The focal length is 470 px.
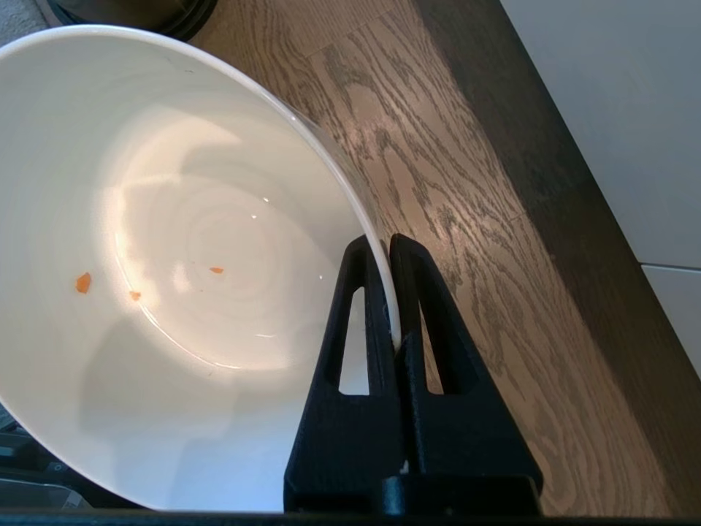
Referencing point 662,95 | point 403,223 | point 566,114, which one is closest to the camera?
point 662,95

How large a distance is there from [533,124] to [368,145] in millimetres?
214

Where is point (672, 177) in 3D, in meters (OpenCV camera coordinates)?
(0.269, -0.071, 0.393)

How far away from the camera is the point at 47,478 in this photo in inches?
14.67

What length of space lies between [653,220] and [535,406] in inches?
11.49

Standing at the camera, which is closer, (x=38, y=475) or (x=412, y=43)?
(x=38, y=475)

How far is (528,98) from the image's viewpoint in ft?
1.991

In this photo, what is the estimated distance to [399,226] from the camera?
61.6cm

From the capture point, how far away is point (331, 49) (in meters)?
0.610

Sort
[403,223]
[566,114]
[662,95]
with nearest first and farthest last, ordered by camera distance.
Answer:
1. [662,95]
2. [566,114]
3. [403,223]

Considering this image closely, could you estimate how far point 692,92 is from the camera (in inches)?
12.97

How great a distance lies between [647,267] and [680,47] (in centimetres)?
25.3

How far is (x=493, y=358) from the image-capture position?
61.6 cm

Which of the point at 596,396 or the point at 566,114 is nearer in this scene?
the point at 566,114

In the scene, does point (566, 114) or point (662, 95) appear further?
point (566, 114)

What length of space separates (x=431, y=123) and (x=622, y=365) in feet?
1.328

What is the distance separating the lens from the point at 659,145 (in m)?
0.388

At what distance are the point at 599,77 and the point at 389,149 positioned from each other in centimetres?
26.1

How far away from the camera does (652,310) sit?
61.4cm

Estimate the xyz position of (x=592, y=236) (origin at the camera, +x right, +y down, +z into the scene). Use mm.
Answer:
(313, -34, 610)

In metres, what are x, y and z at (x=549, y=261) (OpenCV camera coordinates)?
(0.258, -0.002, 0.612)

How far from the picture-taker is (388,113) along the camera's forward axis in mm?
611

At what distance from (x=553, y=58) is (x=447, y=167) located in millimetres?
183
